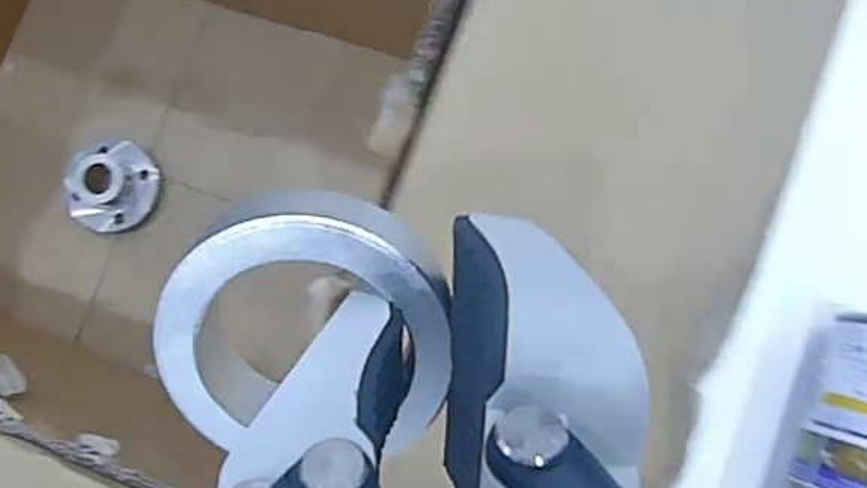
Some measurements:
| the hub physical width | 5.6 cm |
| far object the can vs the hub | The hub |
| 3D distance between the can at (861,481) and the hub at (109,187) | 41.9 cm |
